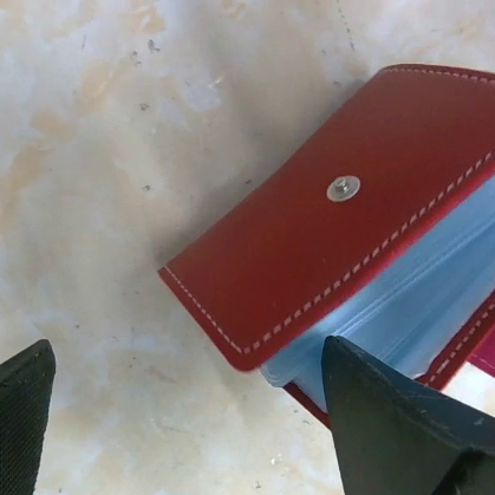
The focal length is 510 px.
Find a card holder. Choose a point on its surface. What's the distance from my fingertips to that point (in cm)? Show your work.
Where the fingertips would meet: at (191, 350), depth ≈ 14.9 cm
Card holder: at (383, 248), depth ≈ 12.2 cm
Forward = object depth − fingertip depth = 12.2 − 14.9 = -2.7 cm
Right of the fingertips ≈ 4.6 cm
Down from the fingertips ≈ -2.8 cm
Total distance = √(forward² + right² + down²) = √((-2.7)² + 4.6² + (-2.8)²) = 6.0 cm
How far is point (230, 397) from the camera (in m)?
0.189
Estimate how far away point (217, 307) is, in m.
0.137
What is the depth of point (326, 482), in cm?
20.5
